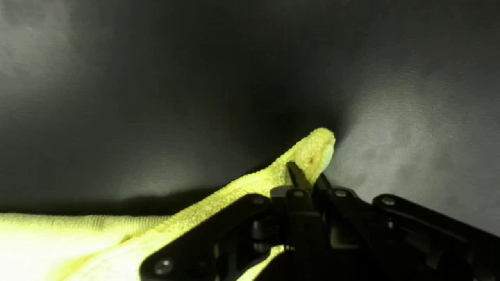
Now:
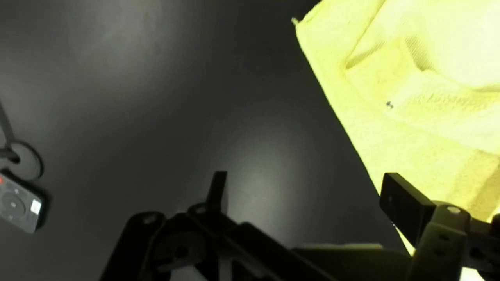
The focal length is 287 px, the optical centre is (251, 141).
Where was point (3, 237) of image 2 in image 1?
out of view
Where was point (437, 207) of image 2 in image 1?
on the gripper
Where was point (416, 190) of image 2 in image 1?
on the gripper
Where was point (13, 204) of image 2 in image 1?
out of view
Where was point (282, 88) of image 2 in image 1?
out of view
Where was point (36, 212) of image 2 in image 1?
out of view
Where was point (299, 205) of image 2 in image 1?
out of view
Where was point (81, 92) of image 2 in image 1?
out of view
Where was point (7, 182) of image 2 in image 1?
out of view
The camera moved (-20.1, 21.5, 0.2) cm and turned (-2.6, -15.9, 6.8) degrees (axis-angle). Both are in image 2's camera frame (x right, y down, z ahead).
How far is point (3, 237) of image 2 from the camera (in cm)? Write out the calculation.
In image 1: out of view, so can't triangulate
Estimated depth ≈ 46.9 cm
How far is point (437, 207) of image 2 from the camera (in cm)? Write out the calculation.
In image 1: it moves with the camera, so can't triangulate
Estimated depth ≈ 12.1 cm
